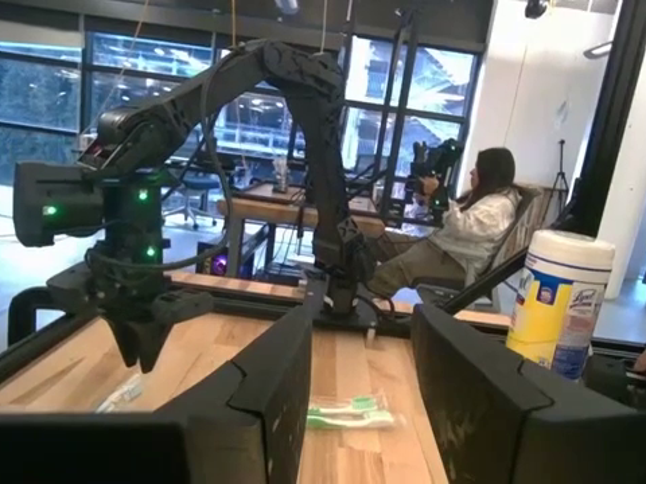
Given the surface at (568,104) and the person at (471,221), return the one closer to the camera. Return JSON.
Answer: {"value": "person at (471,221)"}
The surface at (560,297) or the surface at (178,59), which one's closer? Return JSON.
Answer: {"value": "surface at (560,297)"}
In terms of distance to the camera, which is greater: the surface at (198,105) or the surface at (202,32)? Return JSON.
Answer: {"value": "surface at (202,32)"}
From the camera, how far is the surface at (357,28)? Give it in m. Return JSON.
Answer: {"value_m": 4.39}
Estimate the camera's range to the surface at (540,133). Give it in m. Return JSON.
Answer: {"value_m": 4.40}
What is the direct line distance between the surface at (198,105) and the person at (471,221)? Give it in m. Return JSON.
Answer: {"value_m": 1.96}
